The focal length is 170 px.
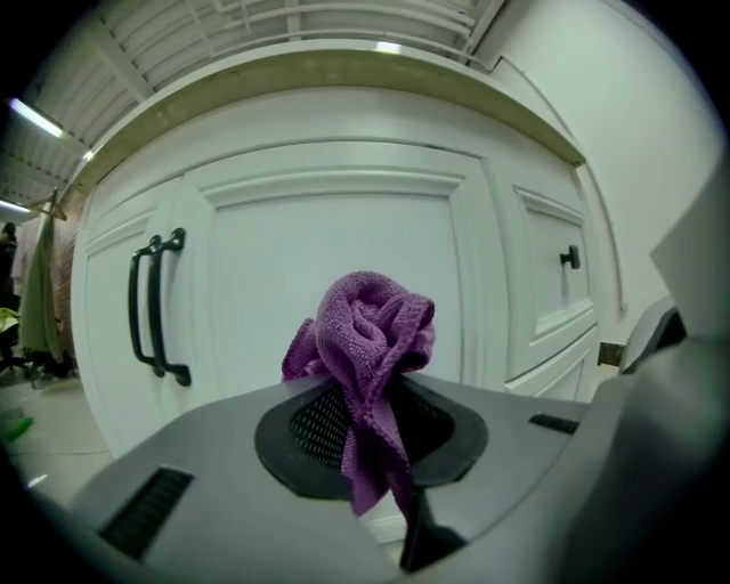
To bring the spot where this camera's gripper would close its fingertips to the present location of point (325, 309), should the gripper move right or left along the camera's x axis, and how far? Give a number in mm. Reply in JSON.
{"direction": "left", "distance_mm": 30}

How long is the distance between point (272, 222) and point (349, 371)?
11.0 cm

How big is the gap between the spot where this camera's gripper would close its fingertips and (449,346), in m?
0.059

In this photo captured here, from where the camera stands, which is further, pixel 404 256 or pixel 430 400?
pixel 404 256

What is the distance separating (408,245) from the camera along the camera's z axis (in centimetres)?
12.1

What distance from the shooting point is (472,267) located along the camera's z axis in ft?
0.404

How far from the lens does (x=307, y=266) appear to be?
0.365 ft

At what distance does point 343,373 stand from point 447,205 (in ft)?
0.473

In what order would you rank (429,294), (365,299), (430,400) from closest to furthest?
(430,400) → (365,299) → (429,294)

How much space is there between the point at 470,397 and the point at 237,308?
144mm

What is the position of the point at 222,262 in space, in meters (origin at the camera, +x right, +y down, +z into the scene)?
(-0.103, -0.018, 0.103)

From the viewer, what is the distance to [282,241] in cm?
11.0

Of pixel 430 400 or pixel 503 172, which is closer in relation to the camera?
pixel 430 400

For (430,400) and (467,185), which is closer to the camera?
(430,400)

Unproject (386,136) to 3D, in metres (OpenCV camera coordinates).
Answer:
(0.017, -0.131, 0.119)

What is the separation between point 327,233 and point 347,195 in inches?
1.30

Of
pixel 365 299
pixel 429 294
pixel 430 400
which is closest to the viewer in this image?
pixel 430 400

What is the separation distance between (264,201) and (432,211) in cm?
13.0

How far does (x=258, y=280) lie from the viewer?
106 mm

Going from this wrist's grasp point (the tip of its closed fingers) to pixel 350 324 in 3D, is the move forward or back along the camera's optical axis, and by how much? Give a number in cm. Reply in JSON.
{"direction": "back", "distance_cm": 2.1}

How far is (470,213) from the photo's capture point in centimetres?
12.4

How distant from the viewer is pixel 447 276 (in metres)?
0.124

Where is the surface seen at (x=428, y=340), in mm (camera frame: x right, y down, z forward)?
(37, 31, 97)

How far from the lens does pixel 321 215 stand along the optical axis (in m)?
0.114

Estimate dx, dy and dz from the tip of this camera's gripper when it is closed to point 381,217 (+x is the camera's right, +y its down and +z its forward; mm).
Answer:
(3, -105, 9)

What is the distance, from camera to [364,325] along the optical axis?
9.3cm

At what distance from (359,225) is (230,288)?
0.334 feet
